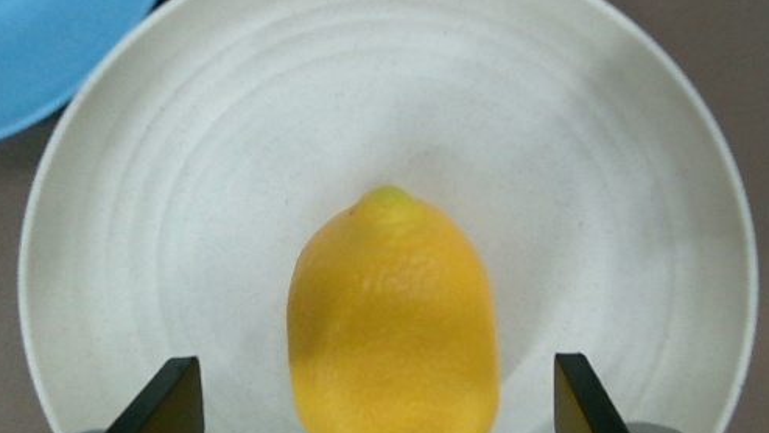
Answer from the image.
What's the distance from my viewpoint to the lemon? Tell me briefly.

I'd say 164 mm.

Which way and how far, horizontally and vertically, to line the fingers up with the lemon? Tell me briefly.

It needs 4 mm right and 1 mm down.

